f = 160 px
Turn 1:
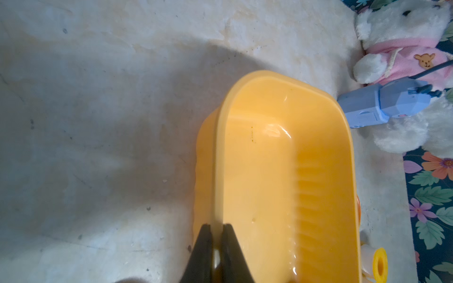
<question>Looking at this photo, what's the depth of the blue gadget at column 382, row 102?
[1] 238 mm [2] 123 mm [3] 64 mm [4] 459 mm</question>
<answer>1</answer>
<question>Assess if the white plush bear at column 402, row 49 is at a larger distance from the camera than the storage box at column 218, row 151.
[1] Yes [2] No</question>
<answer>1</answer>
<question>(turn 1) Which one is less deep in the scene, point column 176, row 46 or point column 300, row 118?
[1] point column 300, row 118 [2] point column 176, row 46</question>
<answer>2</answer>
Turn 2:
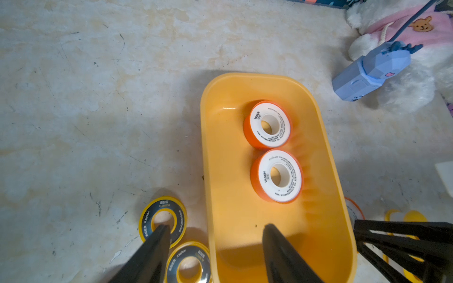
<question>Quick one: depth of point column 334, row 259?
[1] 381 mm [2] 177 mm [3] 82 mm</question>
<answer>2</answer>
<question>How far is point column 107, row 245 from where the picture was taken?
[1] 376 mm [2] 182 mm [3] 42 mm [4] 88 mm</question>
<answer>2</answer>
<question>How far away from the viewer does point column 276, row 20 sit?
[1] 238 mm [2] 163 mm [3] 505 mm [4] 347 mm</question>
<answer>4</answer>
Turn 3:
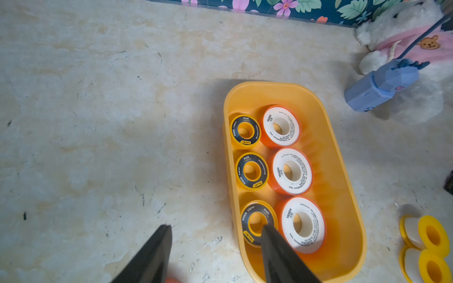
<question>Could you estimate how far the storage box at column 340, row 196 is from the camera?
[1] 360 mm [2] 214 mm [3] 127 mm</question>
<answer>2</answer>
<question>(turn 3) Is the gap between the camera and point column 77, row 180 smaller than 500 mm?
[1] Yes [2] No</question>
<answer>1</answer>
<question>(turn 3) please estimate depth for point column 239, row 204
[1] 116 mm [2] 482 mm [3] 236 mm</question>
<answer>3</answer>
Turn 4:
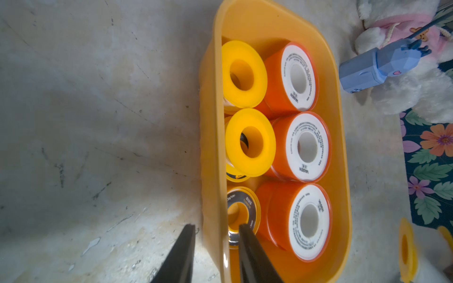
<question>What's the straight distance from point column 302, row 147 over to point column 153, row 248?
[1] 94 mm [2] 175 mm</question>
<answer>2</answer>
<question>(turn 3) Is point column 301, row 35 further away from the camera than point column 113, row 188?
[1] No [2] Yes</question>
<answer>2</answer>
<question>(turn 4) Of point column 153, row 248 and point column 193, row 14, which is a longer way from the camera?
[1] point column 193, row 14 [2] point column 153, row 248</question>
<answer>1</answer>
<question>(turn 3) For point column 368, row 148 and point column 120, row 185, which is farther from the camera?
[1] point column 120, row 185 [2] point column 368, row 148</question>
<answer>2</answer>
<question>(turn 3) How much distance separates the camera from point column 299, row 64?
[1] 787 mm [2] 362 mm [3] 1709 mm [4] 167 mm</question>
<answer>2</answer>
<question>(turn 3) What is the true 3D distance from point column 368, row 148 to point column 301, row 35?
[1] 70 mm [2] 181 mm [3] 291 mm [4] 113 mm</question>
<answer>3</answer>
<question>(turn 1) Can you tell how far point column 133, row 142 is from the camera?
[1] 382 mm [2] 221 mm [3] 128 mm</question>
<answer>3</answer>
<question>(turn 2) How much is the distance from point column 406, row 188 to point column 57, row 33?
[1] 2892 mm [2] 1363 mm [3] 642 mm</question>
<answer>3</answer>
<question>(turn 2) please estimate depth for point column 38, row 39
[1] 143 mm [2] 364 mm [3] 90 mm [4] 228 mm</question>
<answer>4</answer>
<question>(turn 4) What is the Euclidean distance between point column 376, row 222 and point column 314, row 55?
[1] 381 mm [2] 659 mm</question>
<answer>1</answer>
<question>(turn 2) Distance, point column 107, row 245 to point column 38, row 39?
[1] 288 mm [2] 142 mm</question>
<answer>1</answer>
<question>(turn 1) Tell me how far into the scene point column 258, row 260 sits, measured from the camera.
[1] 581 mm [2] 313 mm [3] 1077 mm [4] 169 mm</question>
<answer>4</answer>
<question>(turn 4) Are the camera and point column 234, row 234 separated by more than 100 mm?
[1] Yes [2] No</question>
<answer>1</answer>
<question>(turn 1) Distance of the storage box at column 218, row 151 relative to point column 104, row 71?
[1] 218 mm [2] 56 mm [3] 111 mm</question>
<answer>3</answer>
